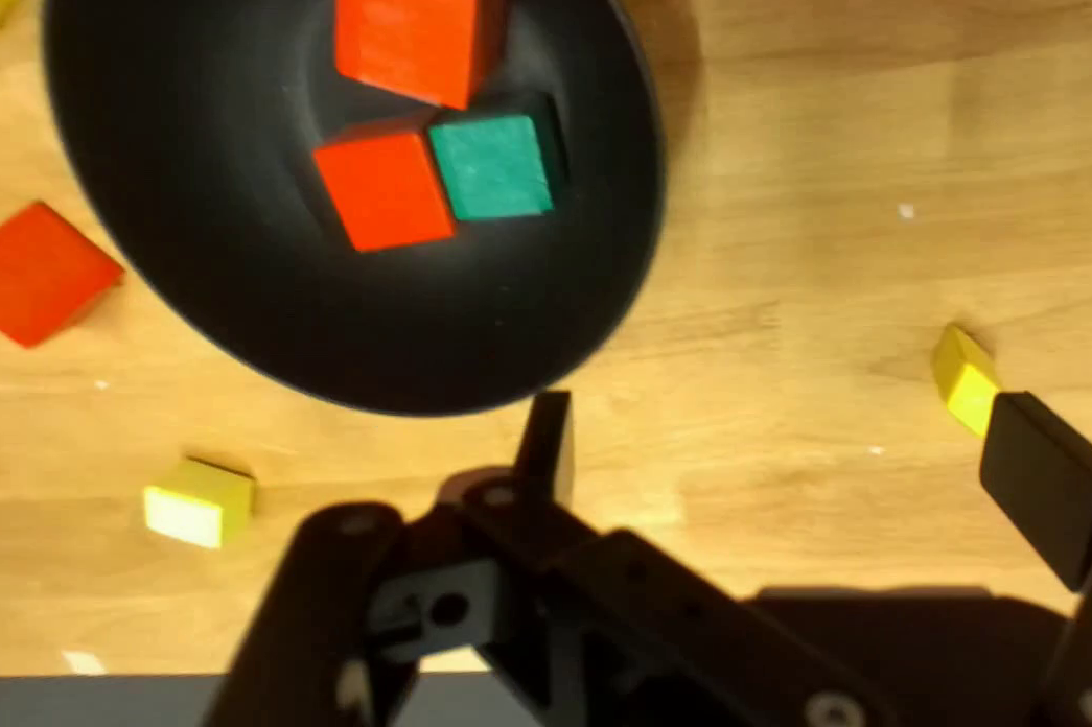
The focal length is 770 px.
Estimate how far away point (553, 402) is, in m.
0.146
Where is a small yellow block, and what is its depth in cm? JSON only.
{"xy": [198, 500], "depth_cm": 34.6}
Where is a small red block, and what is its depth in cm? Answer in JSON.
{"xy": [378, 171], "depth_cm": 24.4}
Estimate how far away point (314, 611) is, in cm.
8.9
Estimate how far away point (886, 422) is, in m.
0.313
